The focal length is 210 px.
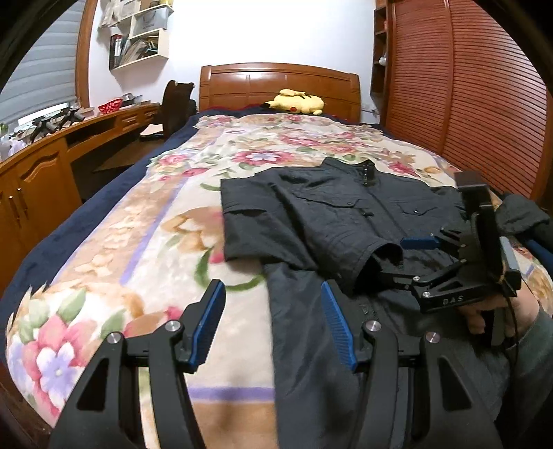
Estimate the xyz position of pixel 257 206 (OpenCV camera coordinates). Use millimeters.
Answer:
(-26, -35, 315)

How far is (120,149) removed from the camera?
1.123 meters

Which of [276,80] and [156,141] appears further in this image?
[276,80]

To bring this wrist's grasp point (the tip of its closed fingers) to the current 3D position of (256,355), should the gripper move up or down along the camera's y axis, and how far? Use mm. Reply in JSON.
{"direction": "down", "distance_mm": 79}

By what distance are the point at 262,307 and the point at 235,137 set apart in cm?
89.6

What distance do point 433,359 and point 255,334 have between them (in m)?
0.169

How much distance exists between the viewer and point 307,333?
181 mm

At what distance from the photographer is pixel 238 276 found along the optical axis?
10.33 inches

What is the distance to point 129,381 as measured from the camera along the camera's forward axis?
0.154ft

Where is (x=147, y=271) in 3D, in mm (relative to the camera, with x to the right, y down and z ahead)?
(-176, 58, 252)

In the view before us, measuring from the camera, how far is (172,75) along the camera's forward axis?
1.388 meters

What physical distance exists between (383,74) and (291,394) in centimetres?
227.2

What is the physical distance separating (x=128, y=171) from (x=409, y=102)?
5.611 ft

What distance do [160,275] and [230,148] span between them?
2.065 ft

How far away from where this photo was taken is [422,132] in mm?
1044

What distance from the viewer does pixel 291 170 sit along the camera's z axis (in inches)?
19.29

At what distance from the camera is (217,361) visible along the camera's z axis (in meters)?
0.158

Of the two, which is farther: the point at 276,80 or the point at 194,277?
the point at 276,80

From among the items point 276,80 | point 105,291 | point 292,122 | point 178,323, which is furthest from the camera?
point 276,80

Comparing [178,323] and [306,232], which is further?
[306,232]

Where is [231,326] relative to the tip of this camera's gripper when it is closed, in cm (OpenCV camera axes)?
(-4.3, 6.3, 6.5)

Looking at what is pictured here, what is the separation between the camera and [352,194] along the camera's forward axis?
453mm

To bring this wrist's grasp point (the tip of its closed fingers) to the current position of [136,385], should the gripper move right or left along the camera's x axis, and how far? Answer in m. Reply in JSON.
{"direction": "left", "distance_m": 0.052}

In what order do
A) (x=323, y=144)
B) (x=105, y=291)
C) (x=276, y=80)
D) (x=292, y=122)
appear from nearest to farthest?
(x=105, y=291), (x=323, y=144), (x=292, y=122), (x=276, y=80)

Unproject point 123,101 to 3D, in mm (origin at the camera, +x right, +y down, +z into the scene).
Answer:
(-1390, -1180, 1314)

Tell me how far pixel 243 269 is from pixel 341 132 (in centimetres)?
129.8

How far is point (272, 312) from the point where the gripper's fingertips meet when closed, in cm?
7.9
